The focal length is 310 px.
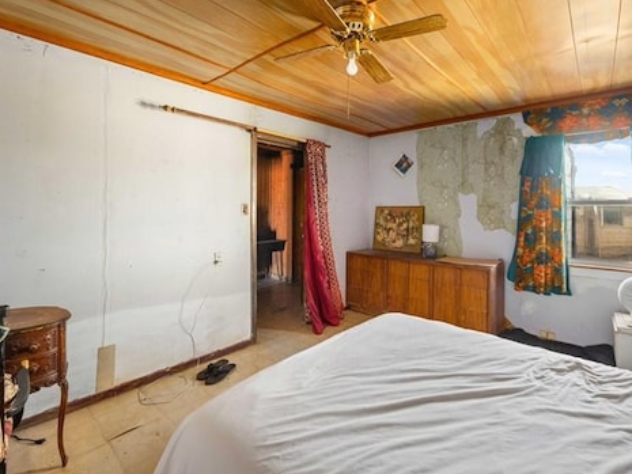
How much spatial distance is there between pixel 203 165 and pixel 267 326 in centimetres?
195

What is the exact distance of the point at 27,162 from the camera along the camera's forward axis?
2029 mm

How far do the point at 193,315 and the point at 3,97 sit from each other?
1918 millimetres

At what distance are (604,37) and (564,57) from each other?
0.28 m

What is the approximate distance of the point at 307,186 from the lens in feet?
11.8

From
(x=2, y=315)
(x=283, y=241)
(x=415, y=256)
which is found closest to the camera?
(x=2, y=315)

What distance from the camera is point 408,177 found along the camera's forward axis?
13.3ft

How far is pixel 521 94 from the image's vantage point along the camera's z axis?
2711 mm

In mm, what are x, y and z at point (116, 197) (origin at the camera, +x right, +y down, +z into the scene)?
(-1425, -298, 2359)

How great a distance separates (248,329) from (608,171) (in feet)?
12.5

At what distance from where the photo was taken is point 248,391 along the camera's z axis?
1.19m

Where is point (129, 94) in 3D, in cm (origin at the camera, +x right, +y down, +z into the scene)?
(-136, -106, 236)

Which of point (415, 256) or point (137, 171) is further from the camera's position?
point (415, 256)

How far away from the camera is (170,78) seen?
2.54 meters

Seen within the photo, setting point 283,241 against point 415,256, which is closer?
point 415,256

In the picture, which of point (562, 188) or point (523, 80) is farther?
point (562, 188)

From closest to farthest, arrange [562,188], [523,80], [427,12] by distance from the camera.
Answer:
[427,12] < [523,80] < [562,188]

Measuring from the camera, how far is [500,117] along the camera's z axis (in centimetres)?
322

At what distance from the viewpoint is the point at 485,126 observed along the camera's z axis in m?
3.33

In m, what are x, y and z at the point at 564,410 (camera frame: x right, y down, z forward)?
(0.84, 0.58, 1.02)

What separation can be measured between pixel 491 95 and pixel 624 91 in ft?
3.56

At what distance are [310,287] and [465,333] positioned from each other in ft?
7.10

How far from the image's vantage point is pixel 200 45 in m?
2.03
